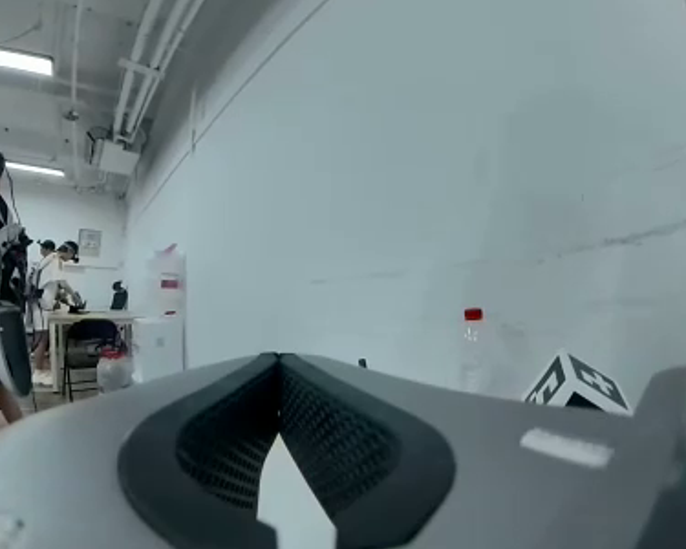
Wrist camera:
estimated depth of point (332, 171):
81.9 cm.
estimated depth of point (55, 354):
166.8 cm.
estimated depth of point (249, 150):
114.1 cm.
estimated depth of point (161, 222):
217.9 cm.
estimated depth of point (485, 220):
55.1 cm.
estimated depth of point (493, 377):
53.9 cm.
